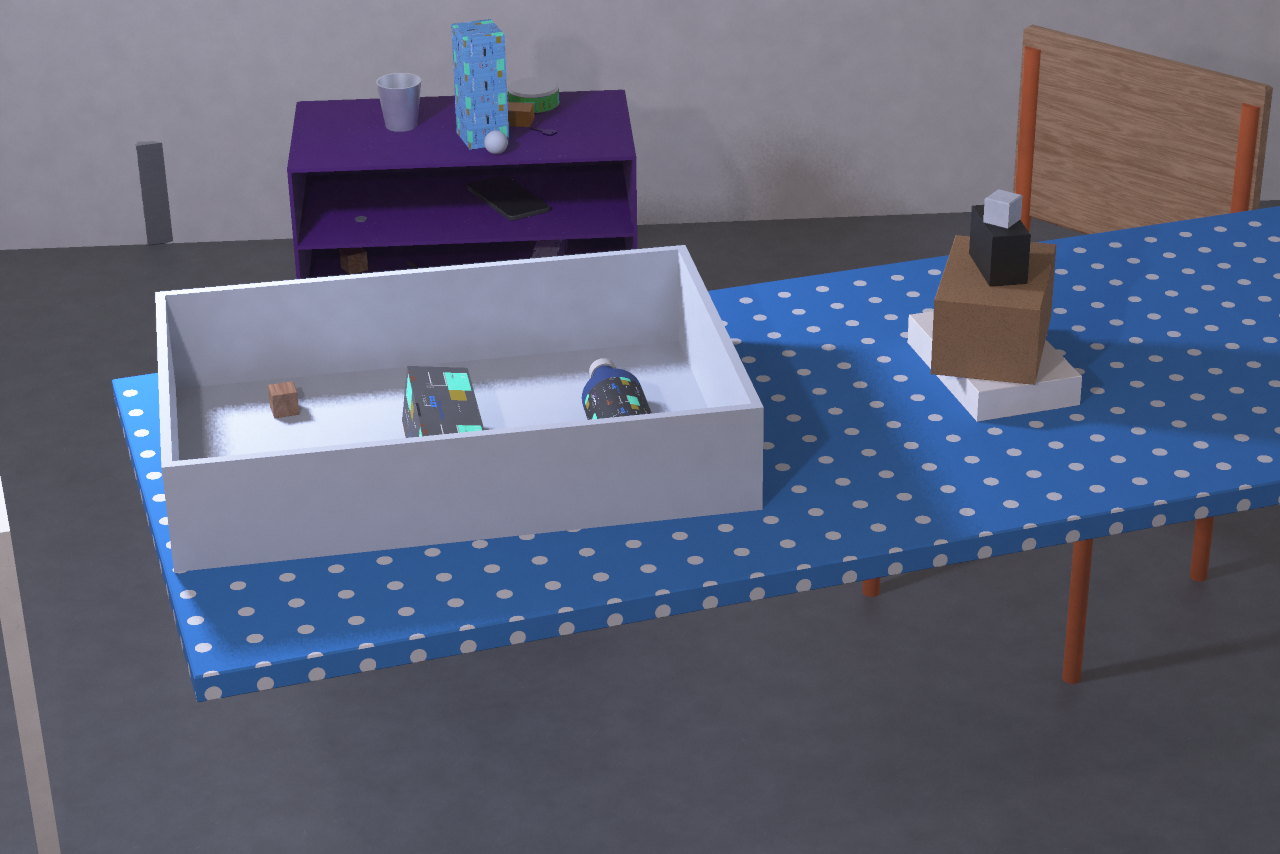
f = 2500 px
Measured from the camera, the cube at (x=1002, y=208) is 2.7 metres away.
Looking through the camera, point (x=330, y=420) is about 2.7 metres away.
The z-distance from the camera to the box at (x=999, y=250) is 2.7 metres.
